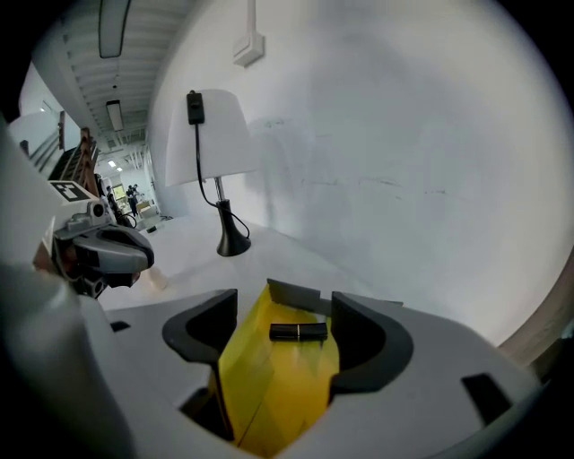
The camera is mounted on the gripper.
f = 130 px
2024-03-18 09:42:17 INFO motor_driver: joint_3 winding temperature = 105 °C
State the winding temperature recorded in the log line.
105 °C
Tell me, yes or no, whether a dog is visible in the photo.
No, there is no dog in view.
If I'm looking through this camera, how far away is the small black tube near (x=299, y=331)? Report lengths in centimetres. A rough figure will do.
15 centimetres
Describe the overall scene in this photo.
A wide-angle view looks past gray and black gripper parts toward a white surface against a white wall, with a lamp standing on it. A yellow object and a small black cylinder are between the jaws. On the left, a gray and black device is in view, and a long room with ceiling lights stretches into the background.
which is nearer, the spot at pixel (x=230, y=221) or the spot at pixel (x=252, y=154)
The spot at pixel (x=252, y=154)
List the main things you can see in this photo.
There is a lamp with a white shade, a white wall, a white table, a yellow object with a small black cylinder, gripper jaws, a gray and black device on the left, and ceiling lights.
